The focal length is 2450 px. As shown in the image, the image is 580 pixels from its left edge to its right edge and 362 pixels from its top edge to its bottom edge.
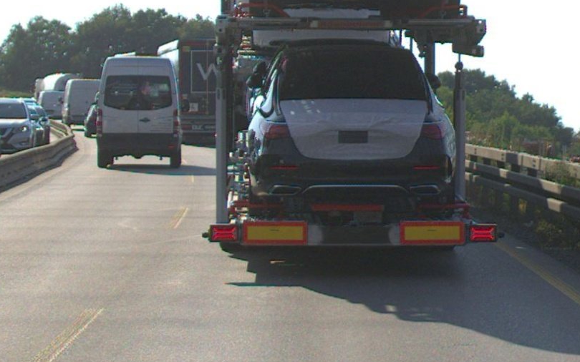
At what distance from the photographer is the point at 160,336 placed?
52.7 ft

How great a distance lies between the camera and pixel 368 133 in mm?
20858

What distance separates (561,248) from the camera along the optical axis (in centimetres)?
2623

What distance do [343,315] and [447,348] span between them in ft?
8.39

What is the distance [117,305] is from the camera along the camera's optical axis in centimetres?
1834

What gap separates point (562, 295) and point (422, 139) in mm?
1989

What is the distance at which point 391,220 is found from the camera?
75.1 feet

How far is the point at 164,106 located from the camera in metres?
57.2

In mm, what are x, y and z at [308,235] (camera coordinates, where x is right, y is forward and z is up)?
(156, 21135, -467)

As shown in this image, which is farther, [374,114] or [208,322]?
[374,114]

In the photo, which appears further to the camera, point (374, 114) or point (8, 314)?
point (374, 114)

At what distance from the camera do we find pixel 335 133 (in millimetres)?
20892

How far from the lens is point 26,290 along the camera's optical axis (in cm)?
1976

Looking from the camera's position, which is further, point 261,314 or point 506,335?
point 261,314

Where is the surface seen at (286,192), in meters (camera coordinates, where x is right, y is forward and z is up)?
(-0.03, 21.07, -0.09)

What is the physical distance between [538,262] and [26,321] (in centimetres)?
795

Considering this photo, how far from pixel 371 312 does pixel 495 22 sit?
425 cm

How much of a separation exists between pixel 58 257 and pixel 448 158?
181 inches

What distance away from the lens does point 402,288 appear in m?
20.4

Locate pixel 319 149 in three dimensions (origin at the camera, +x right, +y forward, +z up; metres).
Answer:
(0.24, 20.81, 0.26)

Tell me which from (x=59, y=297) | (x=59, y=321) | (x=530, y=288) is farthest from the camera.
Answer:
(x=530, y=288)

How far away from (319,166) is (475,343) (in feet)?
16.8

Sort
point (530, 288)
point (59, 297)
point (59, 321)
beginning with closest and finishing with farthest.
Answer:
point (59, 321) → point (59, 297) → point (530, 288)
